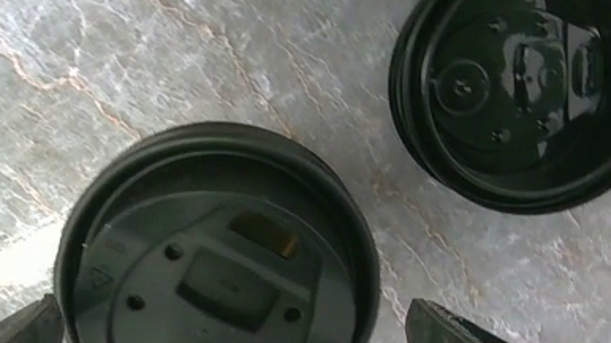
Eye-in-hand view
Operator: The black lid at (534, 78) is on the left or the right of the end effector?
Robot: The answer is right.
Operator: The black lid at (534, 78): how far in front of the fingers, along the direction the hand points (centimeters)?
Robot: 9.9 centimeters along the approach axis.
